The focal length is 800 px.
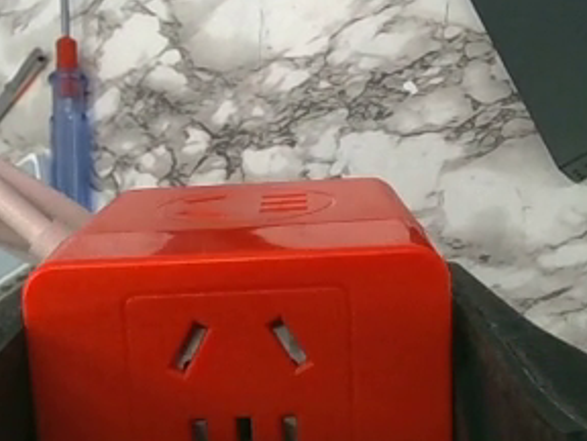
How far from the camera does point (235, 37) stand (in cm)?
44.4

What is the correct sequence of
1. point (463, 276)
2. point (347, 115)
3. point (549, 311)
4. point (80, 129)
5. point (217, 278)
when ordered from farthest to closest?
point (80, 129), point (347, 115), point (549, 311), point (463, 276), point (217, 278)

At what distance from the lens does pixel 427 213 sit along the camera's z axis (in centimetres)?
35.6

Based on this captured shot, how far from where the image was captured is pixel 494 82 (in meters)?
0.350

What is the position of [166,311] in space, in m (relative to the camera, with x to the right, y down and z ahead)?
(-0.017, 0.012, 0.106)

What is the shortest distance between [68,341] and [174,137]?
0.355 meters

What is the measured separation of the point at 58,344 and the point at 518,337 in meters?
0.060

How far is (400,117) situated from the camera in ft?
1.225

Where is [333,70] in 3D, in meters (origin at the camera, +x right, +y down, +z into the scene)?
(0.020, -0.076, 0.401)

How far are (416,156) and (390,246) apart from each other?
262 mm

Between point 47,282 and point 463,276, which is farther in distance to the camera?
point 463,276

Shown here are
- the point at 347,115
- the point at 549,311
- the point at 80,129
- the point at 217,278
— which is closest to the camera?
the point at 217,278

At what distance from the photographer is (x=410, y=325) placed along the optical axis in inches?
4.23

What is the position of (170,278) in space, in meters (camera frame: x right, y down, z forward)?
(-0.016, 0.008, 0.106)

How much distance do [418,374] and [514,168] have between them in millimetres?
245

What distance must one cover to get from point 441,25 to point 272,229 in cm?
27.8

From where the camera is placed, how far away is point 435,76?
36.7 cm

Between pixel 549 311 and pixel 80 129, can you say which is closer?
pixel 549 311

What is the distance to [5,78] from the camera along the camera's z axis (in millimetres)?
564

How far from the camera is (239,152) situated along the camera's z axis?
42.5 centimetres

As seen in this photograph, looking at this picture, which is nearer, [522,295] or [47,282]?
[47,282]

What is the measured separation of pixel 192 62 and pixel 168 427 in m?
0.373

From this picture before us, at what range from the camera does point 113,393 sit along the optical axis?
107mm
